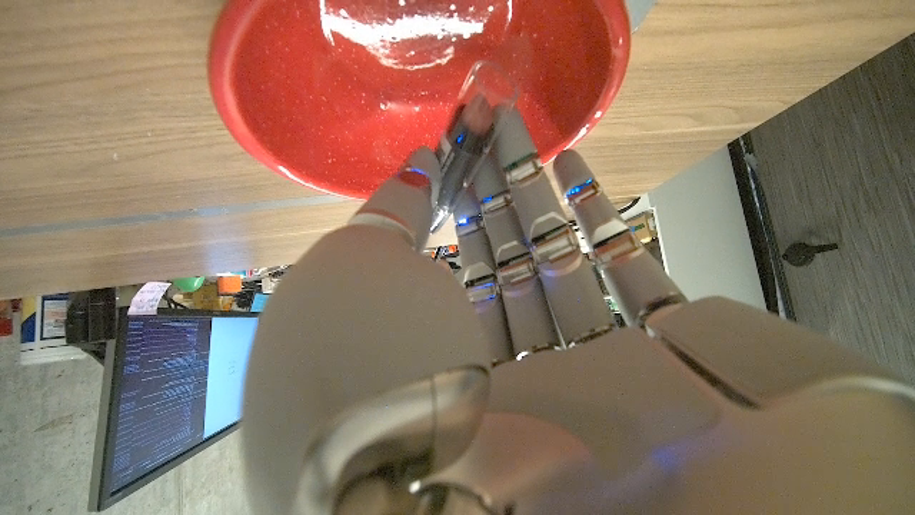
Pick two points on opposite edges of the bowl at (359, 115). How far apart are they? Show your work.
Real size ≈ 15.3 cm
Edge pixels: (213, 98), (612, 98)
Size in pixels = 612 − 213 = 399 px
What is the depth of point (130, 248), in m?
0.379
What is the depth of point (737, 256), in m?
1.507
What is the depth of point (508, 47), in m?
0.170
